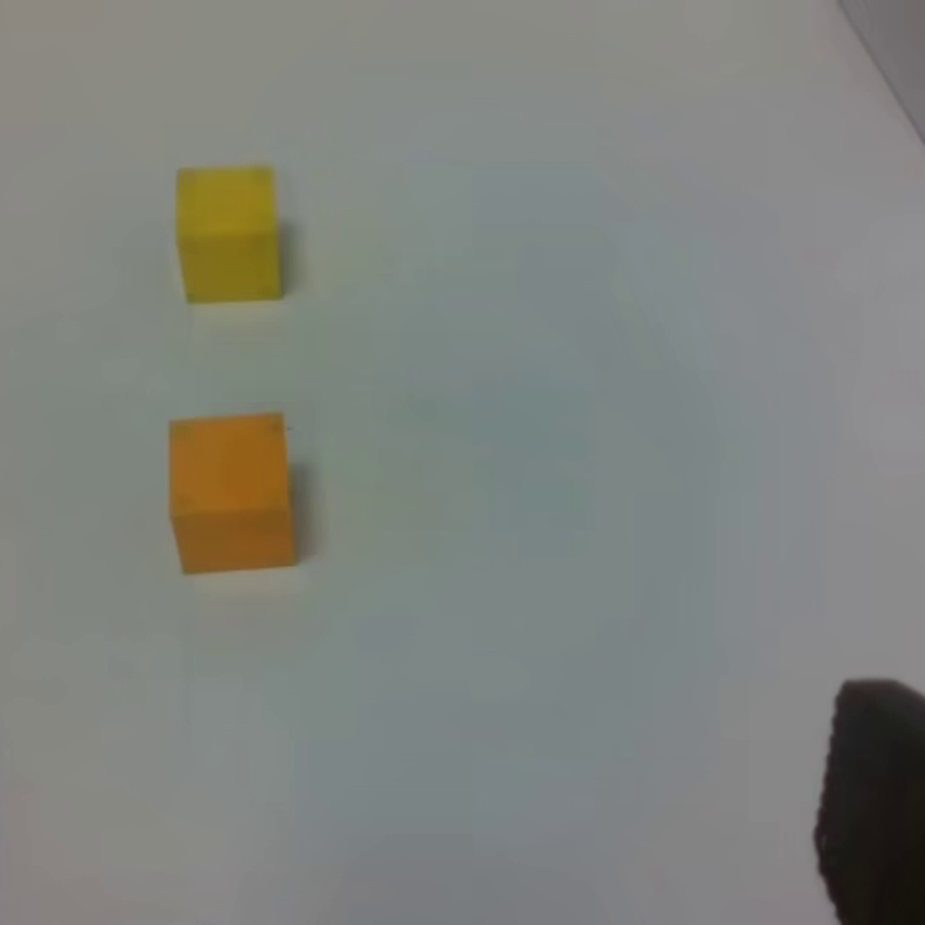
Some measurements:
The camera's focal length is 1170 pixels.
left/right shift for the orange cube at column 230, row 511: 3.5 cm to the left
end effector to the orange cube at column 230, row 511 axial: 24.8 cm
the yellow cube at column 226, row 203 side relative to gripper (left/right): Left
